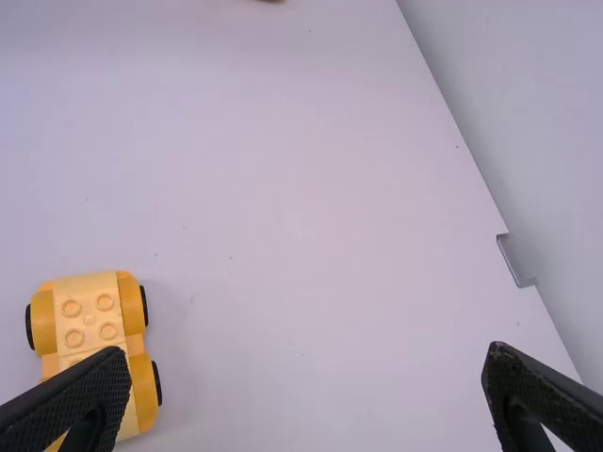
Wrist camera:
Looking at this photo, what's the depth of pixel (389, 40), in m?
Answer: 0.519
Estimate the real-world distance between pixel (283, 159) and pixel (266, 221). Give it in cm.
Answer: 7.1
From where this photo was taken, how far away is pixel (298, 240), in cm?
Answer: 31.8
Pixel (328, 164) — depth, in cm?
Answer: 37.0
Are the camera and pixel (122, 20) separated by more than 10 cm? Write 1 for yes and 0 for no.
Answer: 1
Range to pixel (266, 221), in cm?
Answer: 31.2
